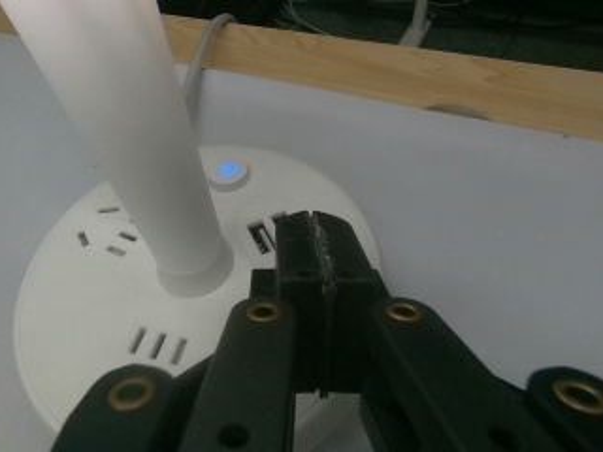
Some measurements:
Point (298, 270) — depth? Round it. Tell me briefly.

Estimated at 3 inches.

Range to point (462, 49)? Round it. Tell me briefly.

Looks like 61 inches.

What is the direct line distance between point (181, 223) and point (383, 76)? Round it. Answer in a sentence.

It's about 9 inches.

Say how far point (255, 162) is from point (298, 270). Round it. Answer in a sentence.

It's about 3 inches.

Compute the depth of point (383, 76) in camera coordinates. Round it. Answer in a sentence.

Its depth is about 11 inches.

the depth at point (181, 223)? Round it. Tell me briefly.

Roughly 4 inches from the viewpoint.

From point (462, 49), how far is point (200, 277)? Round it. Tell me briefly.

66 inches or so.

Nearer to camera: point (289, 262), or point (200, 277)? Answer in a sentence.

Point (289, 262) is closer.

